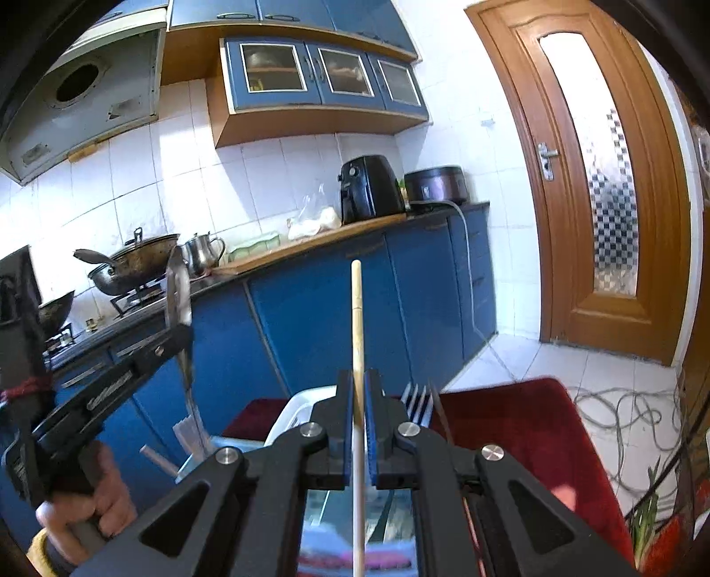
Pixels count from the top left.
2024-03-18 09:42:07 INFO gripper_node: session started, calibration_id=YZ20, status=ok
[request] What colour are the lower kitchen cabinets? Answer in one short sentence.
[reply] The lower kitchen cabinets are blue.
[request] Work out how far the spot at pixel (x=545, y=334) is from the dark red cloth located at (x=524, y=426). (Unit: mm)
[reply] 1275 mm
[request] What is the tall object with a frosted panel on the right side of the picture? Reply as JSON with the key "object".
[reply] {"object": "door"}
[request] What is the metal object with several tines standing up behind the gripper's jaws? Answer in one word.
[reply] Fork
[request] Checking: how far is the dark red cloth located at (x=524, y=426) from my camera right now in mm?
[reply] 278 mm
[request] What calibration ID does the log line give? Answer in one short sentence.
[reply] The calibration ID is YZ20.
